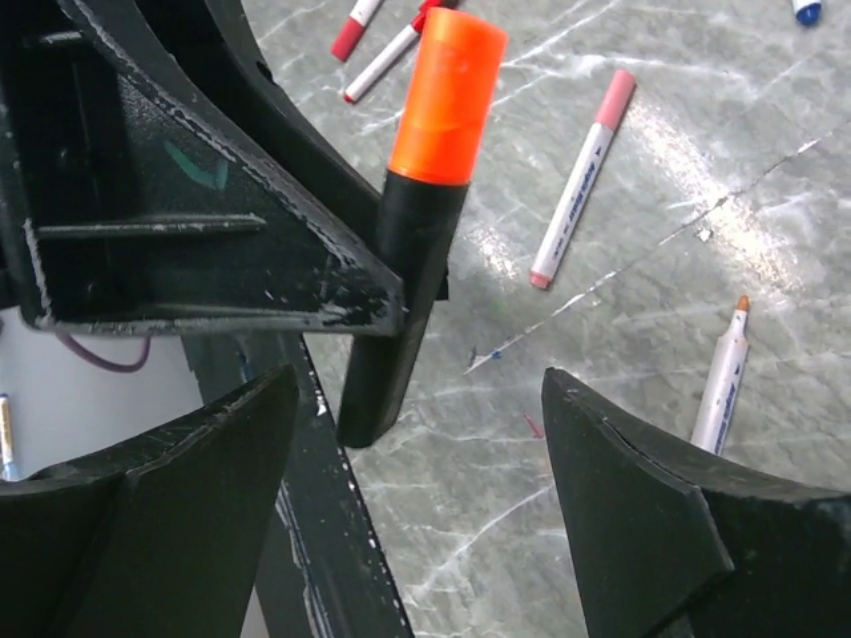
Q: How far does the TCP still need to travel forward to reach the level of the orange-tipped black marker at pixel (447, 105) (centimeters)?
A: approximately 1.6 centimeters
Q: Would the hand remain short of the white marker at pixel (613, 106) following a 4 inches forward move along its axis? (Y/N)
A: Y
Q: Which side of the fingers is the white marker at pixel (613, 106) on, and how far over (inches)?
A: 3.9 inches to the right
